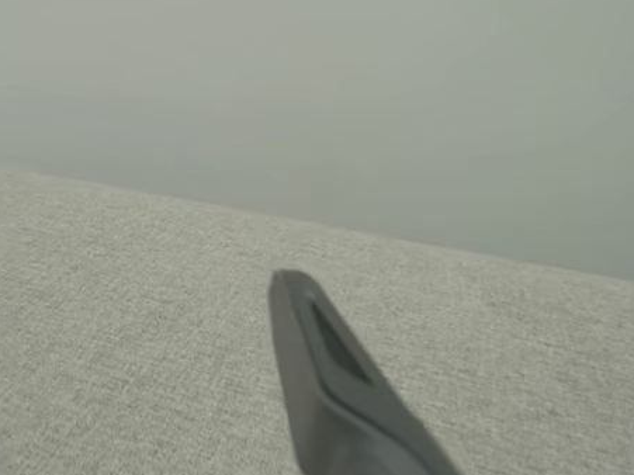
**Question:** Figure out whether point (262, 222) or point (612, 418) is nearer the camera.
**Answer:** point (612, 418)

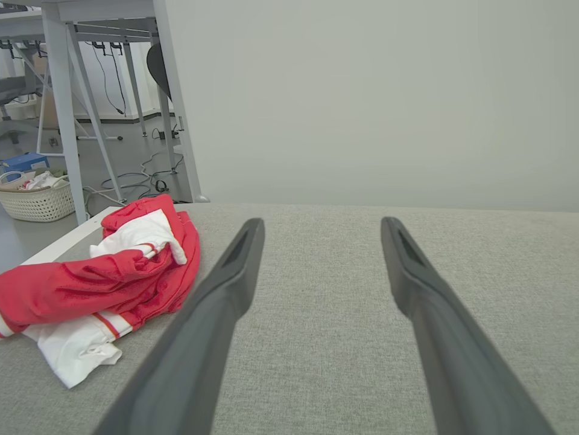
**Question:** Figure out whether the white woven basket at (37, 202) or the garment at (100, 283) is nearer the camera.
**Answer:** the garment

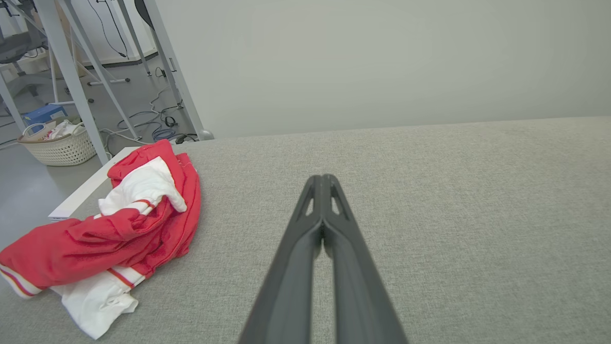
**Question:** Figure out whether point (444, 305) or the woven basket at (60, 145) is nearer the camera.
**Answer:** point (444, 305)

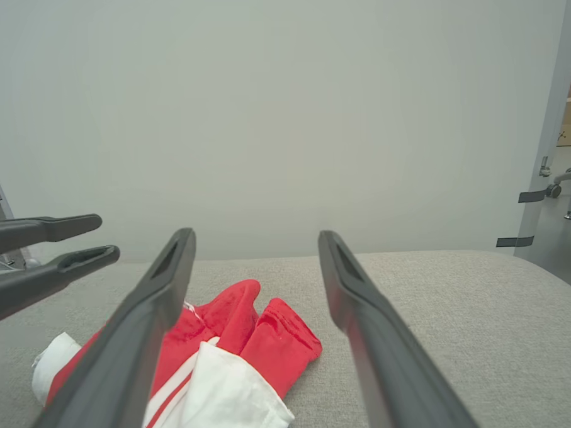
**Question:** Figure out whether the pale wall at (247, 111) or the garment at (235, 350) is nearer the camera.
**Answer:** the garment

